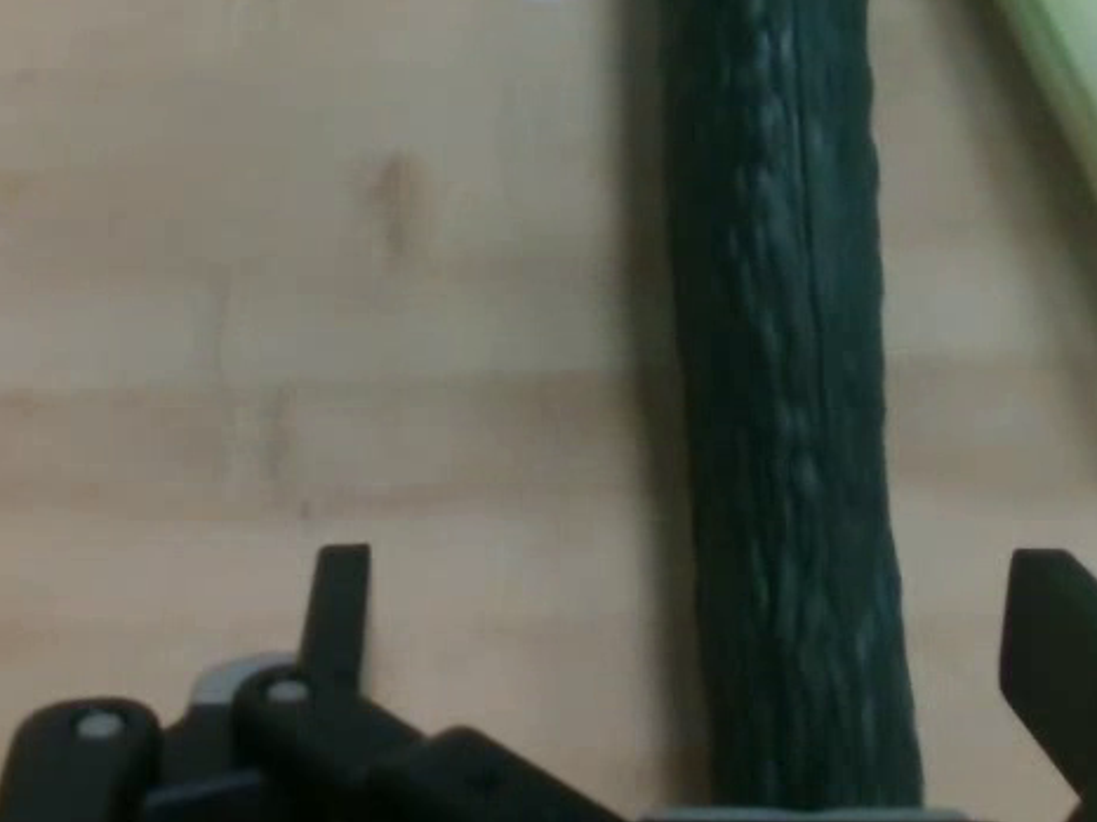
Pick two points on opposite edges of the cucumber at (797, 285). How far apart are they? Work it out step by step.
Physical size ≈ 3.7 cm
Endpoints: (673, 292), (882, 281)
Apparent size = √((882 − 673)² + (292 − 281)²) = 209 px
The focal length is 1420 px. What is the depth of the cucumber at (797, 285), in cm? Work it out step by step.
Depth = focal length × physical size ÷ apparent size = 1420 × 3.7 ÷ 209 = 25.1 cm
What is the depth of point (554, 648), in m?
0.28
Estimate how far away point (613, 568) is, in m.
0.28
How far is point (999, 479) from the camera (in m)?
0.28
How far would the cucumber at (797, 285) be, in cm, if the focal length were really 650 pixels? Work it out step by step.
Depth = focal length × physical size ÷ apparent size = 650 × 3.7 ÷ 209 = 11.5 cm
